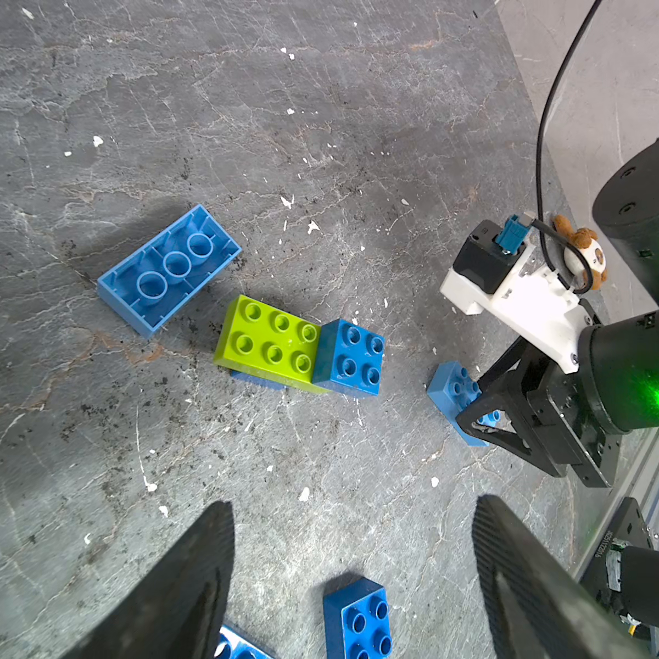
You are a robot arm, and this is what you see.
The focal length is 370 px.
| gap fingertips the upside-down blue long brick at pixel [168, 268] | 14.8cm |
| gap fingertips the lime-green long brick at pixel [268, 339] | 10.9cm |
| gap fingertips the blue square brick at pixel [353, 356] | 10.3cm |
